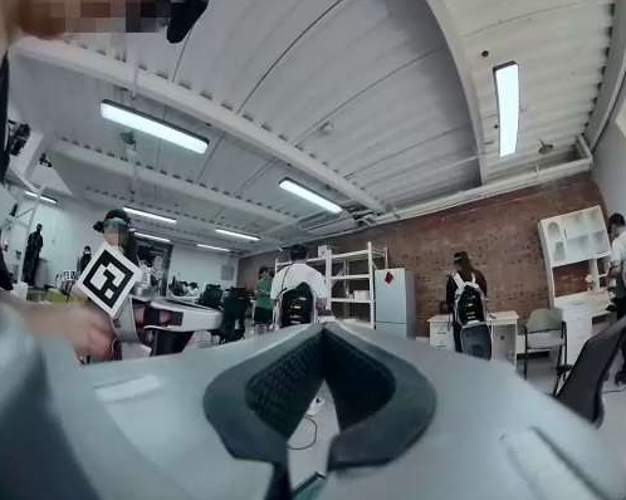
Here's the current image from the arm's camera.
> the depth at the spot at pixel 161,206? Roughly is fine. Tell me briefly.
Roughly 374 centimetres from the viewpoint.
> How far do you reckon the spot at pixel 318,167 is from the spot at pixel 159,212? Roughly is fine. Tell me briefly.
413 centimetres
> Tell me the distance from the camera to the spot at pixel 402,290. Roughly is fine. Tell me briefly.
Its depth is about 260 centimetres.
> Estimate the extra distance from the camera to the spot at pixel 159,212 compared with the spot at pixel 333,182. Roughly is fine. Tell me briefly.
The spot at pixel 159,212 is farther by 134 centimetres.
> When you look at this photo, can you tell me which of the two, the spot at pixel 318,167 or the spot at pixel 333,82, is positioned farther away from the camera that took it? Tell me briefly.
The more distant is the spot at pixel 318,167.
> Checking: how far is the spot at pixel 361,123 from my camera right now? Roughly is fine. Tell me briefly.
About 166 centimetres from the camera.
